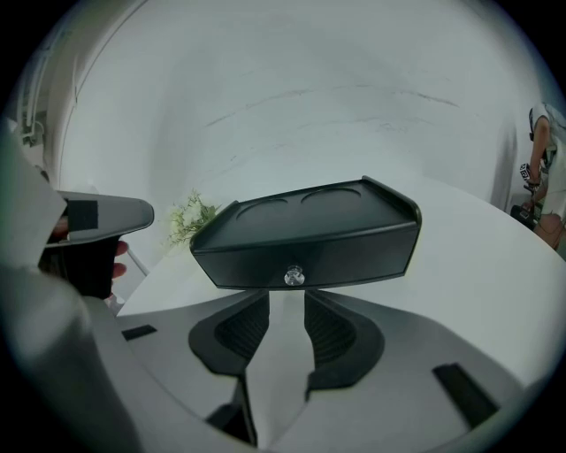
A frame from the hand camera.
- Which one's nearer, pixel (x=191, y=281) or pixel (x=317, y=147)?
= pixel (x=191, y=281)
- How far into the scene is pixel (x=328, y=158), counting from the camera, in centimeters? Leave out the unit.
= 37.7
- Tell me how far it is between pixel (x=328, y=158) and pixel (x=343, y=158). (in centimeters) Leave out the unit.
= 4.8
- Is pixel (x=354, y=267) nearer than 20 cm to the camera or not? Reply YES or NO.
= YES
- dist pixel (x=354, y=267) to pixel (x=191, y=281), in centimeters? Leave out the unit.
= 26.4
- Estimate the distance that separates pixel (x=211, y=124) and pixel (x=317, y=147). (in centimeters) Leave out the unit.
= 34.1
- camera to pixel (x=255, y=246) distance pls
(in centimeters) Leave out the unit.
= 12.6
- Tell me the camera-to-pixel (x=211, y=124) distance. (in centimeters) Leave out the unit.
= 33.1
